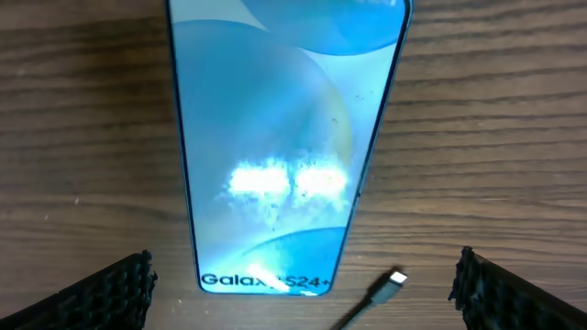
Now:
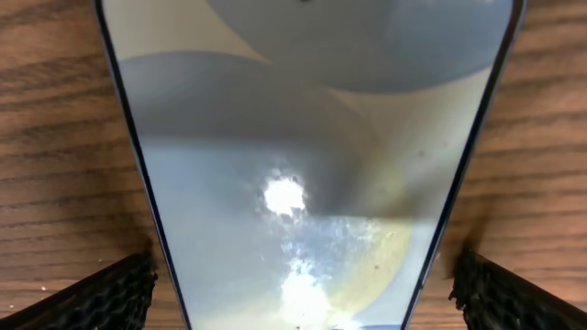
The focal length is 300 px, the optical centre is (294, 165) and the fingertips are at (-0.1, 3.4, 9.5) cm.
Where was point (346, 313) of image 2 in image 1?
[308, 217]
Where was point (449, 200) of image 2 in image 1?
[375, 130]
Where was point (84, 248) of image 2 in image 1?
[116, 166]
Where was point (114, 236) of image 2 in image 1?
[140, 156]
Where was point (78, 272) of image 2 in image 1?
[107, 187]
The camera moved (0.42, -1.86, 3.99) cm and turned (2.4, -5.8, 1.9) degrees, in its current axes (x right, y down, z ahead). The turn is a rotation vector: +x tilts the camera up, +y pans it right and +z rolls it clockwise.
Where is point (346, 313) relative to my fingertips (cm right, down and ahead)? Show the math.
Match in image 1: (308, 217)
Lens distortion: small
Corrected for the turn = (308, 217) rotated by (-2.4, 5.8, -1.9) degrees = (341, 230)
Disparity in y = 230 - 313 = -83 px
Pixels from centre = 230 - 165 = 65 px
Depth = (focal length * move down - pixels from centre * move ahead) / disparity = (300 * (-1.86) - 65 * 3.99) / (-83) = (-558 - 259.35) / (-83) = -817.35 / (-83) = 9.8 cm
Right of the camera = (x - centre x) * depth / focal length = (346 - 294) * 9.8 / 300 = 1.7 cm
Down from the camera = (y - centre y) * depth / focal length = (313 - 165) * 9.8 / 300 = 4.8 cm
From the fingertips = (right, down, depth) - fingertips = (1.7, 4.8, 9.8) - (-0.1, 3.4, 9.5) = (1.8, 1.4, 0.3) cm
Is that point where the fingertips would close? maybe
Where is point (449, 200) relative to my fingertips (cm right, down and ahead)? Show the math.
Match in image 1: (375, 130)
Lens distortion: small
Corrected for the turn = (375, 130) rotated by (-2.4, 5.8, -1.9) degrees = (407, 138)
Disparity in y = 138 - 200 = -62 px
Pixels from centre = 138 - 165 = -27 px
Depth = (focal length * move down - pixels from centre * move ahead) / disparity = (300 * (-1.86) - (-27) * 3.99) / (-62) = (-558 - (-107.73)) / (-62) = -450.27 / (-62) = 7.3 cm
Right of the camera = (x - centre x) * depth / focal length = (449 - 294) * 7.3 / 300 = 3.8 cm
Down from the camera = (y - centre y) * depth / focal length = (200 - 165) * 7.3 / 300 = 0.9 cm
From the fingertips = (right, down, depth) - fingertips = (3.8, 0.9, 7.3) - (-0.1, 3.4, 9.5) = (3.9, -2.5, -2.2) cm
Is that point where the fingertips would close? no
